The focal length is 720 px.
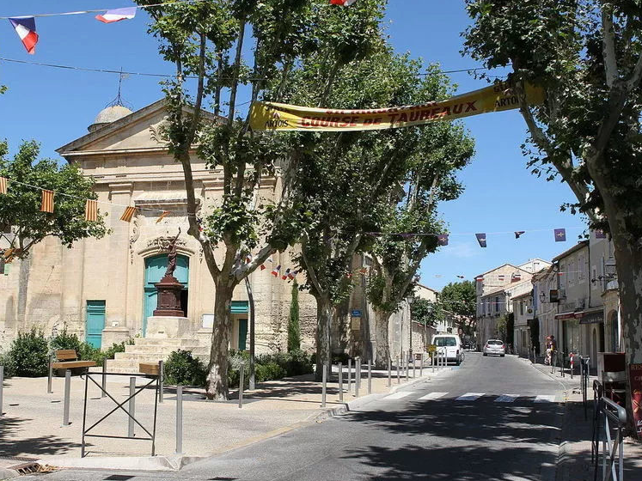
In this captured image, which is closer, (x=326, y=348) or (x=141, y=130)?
(x=326, y=348)

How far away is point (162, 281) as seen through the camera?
26.8m

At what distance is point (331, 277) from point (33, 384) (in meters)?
9.50

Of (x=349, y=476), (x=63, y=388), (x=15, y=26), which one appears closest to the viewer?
(x=349, y=476)

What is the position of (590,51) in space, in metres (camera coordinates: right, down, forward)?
(4.79, -3.35, 12.75)

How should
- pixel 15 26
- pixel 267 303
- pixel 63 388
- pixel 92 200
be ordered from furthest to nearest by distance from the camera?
pixel 267 303 > pixel 92 200 > pixel 63 388 > pixel 15 26

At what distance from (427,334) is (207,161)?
55.0 metres

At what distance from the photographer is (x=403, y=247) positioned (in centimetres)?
3086

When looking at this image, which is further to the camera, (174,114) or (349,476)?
(174,114)

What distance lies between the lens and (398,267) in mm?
32698

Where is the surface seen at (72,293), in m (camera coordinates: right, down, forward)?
(-12.23, 2.60, 35.50)

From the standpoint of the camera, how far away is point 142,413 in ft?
45.8

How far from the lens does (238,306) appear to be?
1291 inches

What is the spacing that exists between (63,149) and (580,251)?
96.0 feet

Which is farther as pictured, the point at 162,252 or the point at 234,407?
the point at 162,252

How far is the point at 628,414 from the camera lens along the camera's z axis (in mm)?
11029

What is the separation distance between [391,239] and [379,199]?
456 cm

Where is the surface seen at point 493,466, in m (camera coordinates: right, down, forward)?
(2.20, 2.89, 9.20)

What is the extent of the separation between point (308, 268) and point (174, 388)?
5.74m

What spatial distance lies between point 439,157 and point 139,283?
15485mm

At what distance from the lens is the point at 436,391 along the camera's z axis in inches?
854

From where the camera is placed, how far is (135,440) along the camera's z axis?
11.0 m

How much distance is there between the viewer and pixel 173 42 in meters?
15.6
